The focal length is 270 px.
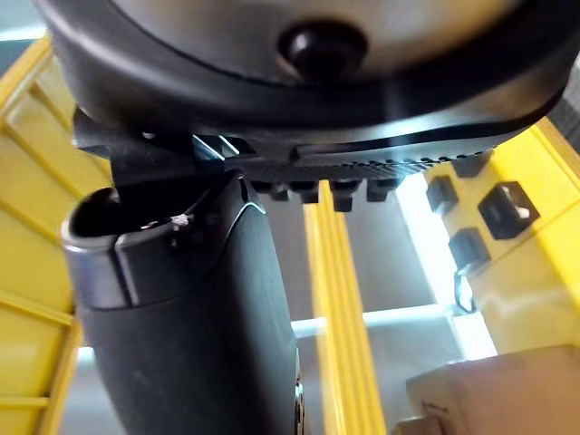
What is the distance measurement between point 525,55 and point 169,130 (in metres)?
0.072

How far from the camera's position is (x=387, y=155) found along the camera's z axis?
76 mm

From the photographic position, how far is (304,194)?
0.130 metres

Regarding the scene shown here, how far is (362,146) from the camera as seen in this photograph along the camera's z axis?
6.8cm

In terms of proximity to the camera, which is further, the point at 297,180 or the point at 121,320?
the point at 297,180

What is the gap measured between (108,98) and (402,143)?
0.221 ft

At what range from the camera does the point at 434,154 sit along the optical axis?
0.252 ft

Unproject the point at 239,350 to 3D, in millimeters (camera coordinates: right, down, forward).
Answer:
(-13, 31, 66)

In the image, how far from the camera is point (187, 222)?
5.5 centimetres

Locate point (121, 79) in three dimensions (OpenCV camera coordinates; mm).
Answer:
(-34, -28, 53)

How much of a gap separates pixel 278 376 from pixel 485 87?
0.090 m

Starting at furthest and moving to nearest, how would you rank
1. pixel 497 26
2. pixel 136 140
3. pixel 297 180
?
pixel 297 180 > pixel 136 140 > pixel 497 26

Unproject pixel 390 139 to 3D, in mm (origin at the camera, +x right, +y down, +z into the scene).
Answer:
(22, -19, 64)

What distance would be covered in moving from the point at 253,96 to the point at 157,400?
0.221ft

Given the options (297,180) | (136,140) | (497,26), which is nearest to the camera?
(497,26)

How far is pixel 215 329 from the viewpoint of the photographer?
61 mm

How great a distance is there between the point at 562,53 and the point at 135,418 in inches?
4.44

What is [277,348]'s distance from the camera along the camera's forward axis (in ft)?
0.282

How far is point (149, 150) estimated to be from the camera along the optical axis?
7.1 centimetres

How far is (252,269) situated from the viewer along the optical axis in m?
0.076

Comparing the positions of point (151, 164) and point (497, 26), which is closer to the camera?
point (497, 26)
